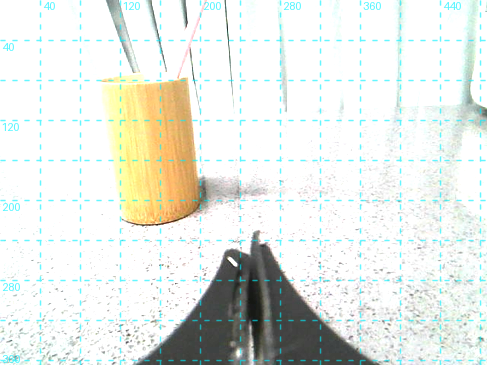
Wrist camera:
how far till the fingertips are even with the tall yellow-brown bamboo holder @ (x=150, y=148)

Roughly 21.1 cm

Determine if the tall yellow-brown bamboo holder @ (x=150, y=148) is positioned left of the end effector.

Yes

